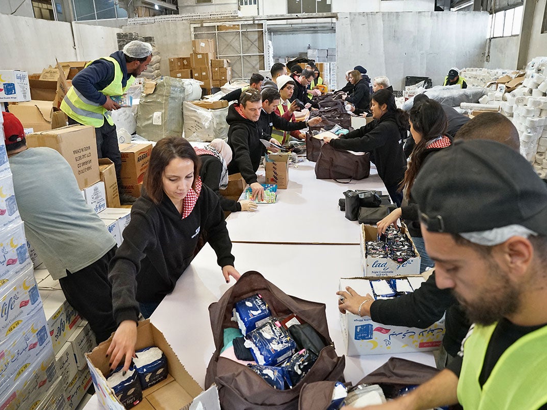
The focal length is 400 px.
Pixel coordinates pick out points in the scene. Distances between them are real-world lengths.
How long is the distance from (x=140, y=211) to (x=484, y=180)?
4.56 feet

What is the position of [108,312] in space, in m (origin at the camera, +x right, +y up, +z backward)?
(-0.92, -0.60, -2.24)

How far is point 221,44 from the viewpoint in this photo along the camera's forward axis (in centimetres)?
1198

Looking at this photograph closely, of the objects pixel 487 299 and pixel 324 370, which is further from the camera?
pixel 324 370

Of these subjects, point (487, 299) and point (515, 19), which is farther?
point (515, 19)

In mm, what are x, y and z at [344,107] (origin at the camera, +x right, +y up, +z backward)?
(1033, 1416, -5753)

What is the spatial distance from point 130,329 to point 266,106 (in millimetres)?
2859

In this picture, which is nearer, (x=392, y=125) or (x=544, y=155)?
(x=392, y=125)

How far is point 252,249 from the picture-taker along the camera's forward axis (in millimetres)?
2204

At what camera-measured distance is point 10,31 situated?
7.24 meters

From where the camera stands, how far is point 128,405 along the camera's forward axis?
1.19m

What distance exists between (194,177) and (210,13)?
12043 mm

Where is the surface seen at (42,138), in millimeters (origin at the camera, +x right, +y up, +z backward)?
(-1573, 457, -2736)

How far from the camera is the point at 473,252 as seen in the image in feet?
2.09

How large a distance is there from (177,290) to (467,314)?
53.2 inches

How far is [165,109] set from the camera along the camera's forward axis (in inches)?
233

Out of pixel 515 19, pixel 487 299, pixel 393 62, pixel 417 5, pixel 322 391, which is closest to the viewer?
pixel 487 299

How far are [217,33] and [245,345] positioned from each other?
1193 centimetres

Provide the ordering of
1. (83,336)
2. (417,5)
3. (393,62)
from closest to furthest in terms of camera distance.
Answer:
1. (83,336)
2. (393,62)
3. (417,5)

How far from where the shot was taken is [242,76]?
1217 centimetres

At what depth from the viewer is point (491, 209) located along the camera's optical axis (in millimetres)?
591

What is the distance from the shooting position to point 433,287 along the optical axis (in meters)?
1.21

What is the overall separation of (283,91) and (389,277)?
150 inches
